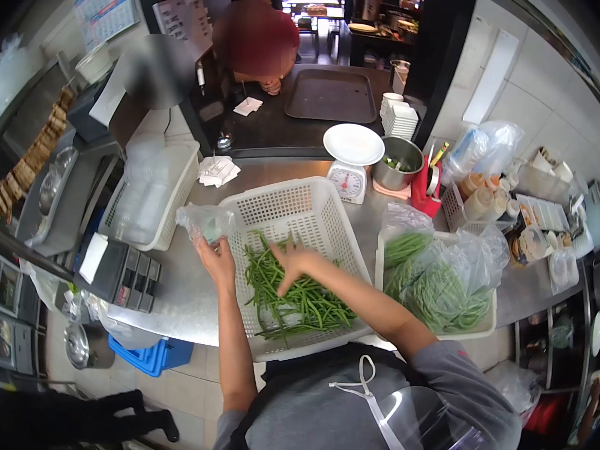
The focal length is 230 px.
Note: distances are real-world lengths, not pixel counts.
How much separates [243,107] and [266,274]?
2.215ft

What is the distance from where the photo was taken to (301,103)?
2.781ft

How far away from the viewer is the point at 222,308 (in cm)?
39.3

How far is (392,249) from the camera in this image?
50.0cm

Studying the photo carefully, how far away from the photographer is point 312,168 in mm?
733

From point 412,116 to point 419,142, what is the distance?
9.5 cm

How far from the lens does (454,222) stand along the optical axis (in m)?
0.575

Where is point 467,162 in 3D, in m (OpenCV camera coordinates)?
(0.498, -0.189, 0.538)

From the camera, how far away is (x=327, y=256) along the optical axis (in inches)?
23.34

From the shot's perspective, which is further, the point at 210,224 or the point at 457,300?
the point at 210,224

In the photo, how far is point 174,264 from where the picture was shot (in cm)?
61.9

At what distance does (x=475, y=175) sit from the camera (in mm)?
488

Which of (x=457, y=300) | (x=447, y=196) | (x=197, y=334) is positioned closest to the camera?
(x=457, y=300)

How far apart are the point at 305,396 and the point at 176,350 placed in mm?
1048

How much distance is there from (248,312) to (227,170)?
0.451 m

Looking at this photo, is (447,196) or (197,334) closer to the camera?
(197,334)

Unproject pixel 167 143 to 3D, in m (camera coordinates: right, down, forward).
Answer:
(-0.439, -0.270, 0.639)

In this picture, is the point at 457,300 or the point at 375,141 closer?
the point at 457,300

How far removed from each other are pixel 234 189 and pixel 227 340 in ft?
1.571

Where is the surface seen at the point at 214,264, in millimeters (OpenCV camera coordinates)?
(-165, 75, 419)

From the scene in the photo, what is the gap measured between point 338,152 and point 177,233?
52.4 centimetres

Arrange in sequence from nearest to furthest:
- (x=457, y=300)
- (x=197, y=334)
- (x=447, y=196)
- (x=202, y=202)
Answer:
(x=457, y=300)
(x=197, y=334)
(x=447, y=196)
(x=202, y=202)

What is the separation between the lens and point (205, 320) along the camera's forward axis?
20.67 inches
